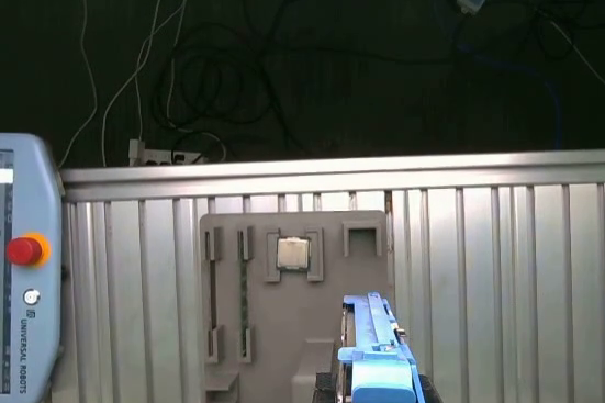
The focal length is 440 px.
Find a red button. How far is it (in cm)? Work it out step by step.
Location: (25, 252)
Edges: (24, 237), (24, 265)
Apparent size = 265 - 237 = 28 px
Actual size ≈ 2.8 cm
Depth = focal length × actual size / apparent size = 440 × 2.8 / 28 = 44.0 cm
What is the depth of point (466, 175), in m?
0.487
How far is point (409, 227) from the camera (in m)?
0.490
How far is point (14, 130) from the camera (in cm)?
135.2
